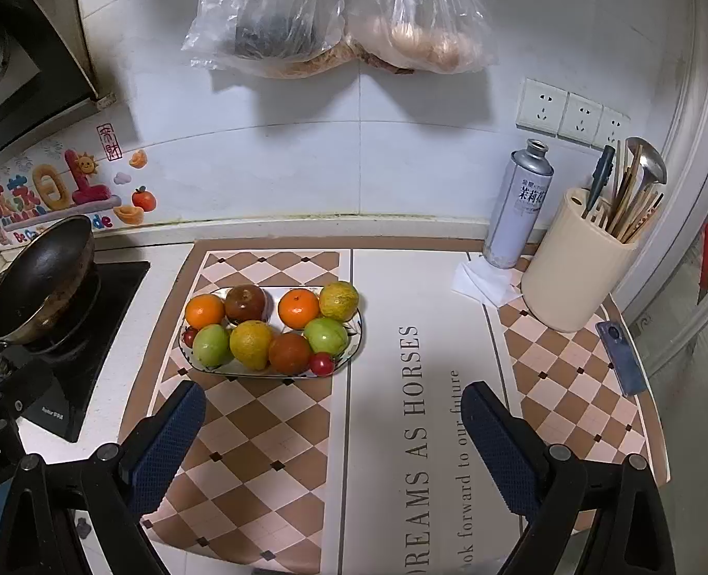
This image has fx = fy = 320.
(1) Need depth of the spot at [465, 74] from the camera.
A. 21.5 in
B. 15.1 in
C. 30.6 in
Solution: B.
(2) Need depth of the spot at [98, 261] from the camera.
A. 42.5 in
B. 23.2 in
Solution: B.
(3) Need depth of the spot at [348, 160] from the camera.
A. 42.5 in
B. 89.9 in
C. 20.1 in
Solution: C.
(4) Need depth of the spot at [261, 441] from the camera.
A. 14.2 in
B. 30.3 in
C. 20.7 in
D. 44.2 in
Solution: A.
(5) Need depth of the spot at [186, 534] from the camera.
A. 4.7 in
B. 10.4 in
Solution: B.
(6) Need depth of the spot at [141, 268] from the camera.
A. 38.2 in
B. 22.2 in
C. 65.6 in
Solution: B.
